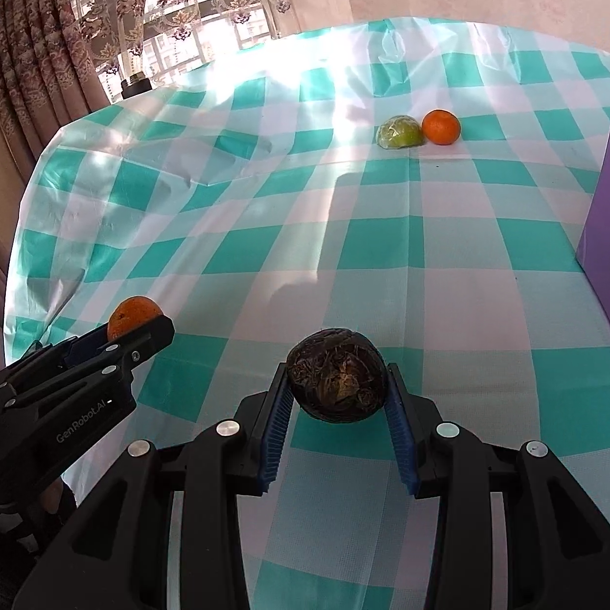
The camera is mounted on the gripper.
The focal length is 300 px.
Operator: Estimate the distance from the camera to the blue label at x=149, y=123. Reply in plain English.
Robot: I can't find the blue label in this picture.
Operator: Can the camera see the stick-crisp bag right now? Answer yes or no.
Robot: no
Operator: Where in the image do you see the dark brown wrinkled fruit, and how far from the camera (in cm)?
Robot: x=336, y=374, 10.2 cm
